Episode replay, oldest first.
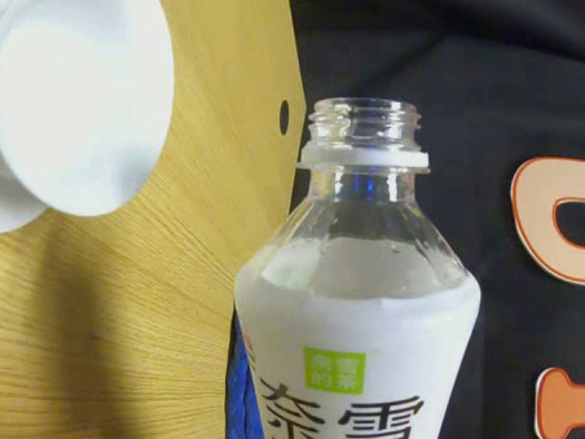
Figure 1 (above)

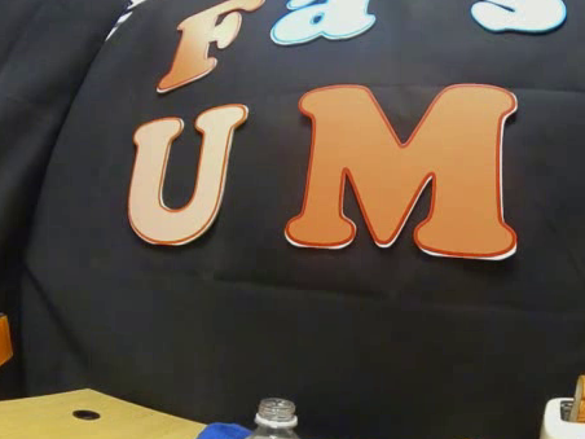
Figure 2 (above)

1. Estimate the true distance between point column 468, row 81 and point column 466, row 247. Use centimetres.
29.7
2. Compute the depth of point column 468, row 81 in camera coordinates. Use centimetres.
56.5
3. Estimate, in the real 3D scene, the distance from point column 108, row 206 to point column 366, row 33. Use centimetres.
62.0
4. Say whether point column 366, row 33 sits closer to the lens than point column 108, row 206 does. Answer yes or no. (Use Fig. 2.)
Yes
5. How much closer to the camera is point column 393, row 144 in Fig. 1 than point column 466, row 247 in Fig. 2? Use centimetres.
42.5
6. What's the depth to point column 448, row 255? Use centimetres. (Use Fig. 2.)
51.2
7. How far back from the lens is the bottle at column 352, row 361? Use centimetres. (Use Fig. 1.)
6.8
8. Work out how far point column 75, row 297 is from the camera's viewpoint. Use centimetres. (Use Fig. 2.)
77.2
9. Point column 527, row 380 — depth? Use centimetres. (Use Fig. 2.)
44.4
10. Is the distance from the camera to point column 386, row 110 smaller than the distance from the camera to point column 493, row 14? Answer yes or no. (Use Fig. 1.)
Yes
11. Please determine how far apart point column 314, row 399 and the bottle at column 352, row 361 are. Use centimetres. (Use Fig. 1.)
1.4
